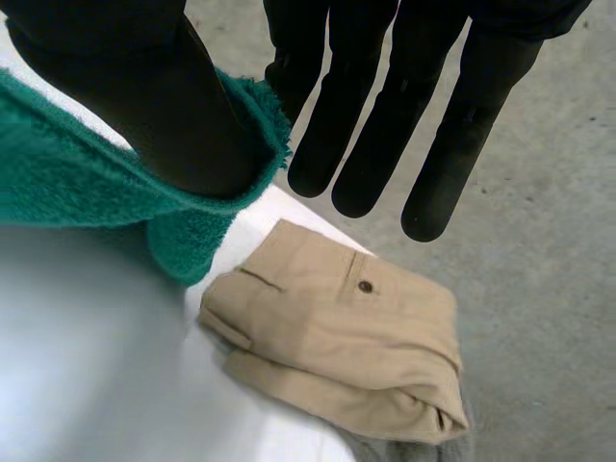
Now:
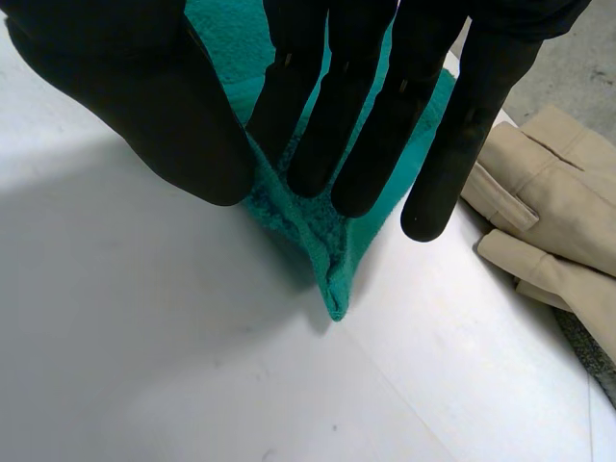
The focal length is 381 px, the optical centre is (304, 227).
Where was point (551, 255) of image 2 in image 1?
[268, 361]
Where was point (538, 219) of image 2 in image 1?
[251, 342]
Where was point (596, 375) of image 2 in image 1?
[326, 424]
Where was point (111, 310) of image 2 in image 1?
out of view
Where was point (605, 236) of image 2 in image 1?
[285, 346]
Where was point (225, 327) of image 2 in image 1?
out of view
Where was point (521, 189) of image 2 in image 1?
[235, 324]
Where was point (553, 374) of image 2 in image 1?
[289, 441]
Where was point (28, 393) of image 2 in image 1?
out of view
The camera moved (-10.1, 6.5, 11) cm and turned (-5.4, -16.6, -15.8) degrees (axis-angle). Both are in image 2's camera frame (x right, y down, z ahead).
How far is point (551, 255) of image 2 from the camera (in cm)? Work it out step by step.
In image 1: (268, 361)
Lens distortion: small
With the camera's turn undone = (268, 361) rotated by (5.4, 16.6, 15.8) degrees = (348, 323)
Shift in x = 348 − 551 = -203 px
Pixels from centre = 348 − 304 = 44 px
Depth = (focal length × move right − pixels from centre × move ahead) / shift = (381 × (-10.1) − 44 × 11) / (-203) = (-3848.1 − 484) / (-203) = -4332.1 / (-203) = 21.3 cm
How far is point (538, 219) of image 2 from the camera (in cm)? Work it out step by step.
In image 1: (251, 342)
Lens distortion: small
With the camera's turn undone = (251, 342) rotated by (5.4, 16.6, 15.8) degrees = (337, 300)
Shift in x = 337 − 538 = -201 px
Pixels from centre = 337 − 304 = 33 px
Depth = (focal length × move right − pixels from centre × move ahead) / shift = (381 × (-10.1) − 33 × 11) / (-201) = (-3848.1 − 363) / (-201) = -4211.1 / (-201) = 21.0 cm
